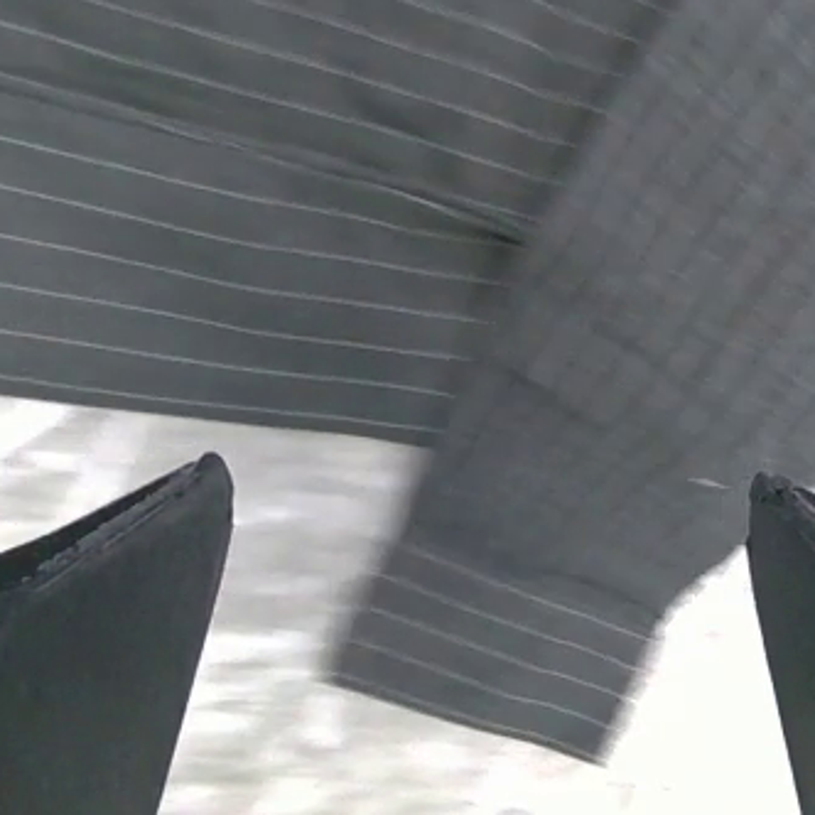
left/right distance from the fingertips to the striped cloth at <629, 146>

3.6 centimetres to the right

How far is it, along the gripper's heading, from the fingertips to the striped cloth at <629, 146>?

15.7 centimetres

